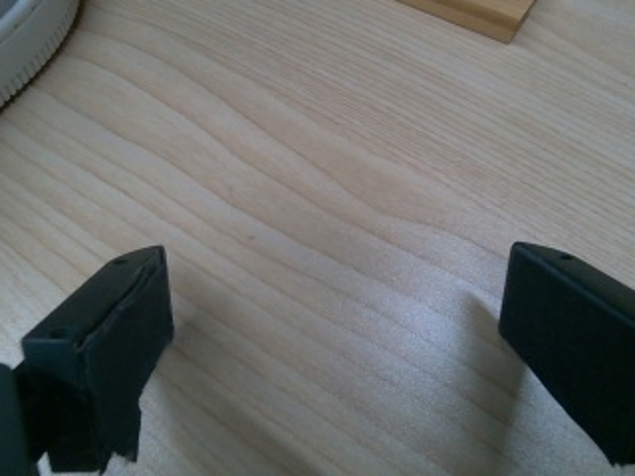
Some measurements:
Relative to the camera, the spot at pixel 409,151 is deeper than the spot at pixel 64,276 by 2.5 centimetres.
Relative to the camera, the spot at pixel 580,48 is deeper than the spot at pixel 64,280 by 5.1 centimetres.
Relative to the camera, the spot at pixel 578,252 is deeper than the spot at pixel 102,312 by 5.8 centimetres.
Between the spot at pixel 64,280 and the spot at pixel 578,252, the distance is 13.7 centimetres.
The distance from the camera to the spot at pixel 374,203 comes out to 12.4 centimetres.
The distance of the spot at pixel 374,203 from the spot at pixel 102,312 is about 8.1 centimetres.
